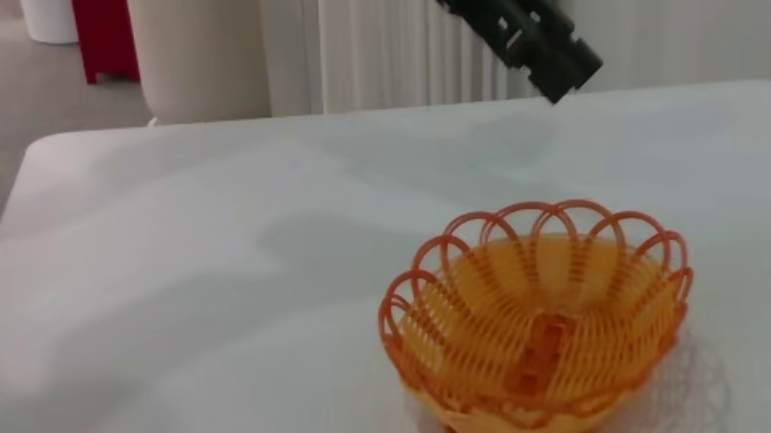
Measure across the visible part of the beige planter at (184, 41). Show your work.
True span ≈ 28.0 cm
Edges: (136, 46), (261, 34)
Apparent span = sqrt((261 - 136)^2 + (46 - 34)^2) = 126 px
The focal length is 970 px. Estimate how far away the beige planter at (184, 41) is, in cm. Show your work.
Distance from the camera = focal length * true span / apparent span = 970 * 28.0 / 126 = 215.6 cm
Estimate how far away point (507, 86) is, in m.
1.800
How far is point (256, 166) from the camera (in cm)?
64.9
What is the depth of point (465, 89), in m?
1.811
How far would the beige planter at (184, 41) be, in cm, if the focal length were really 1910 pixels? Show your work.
Distance from the camera = focal length * true span / apparent span = 1910 * 28.0 / 126 = 424.4 cm
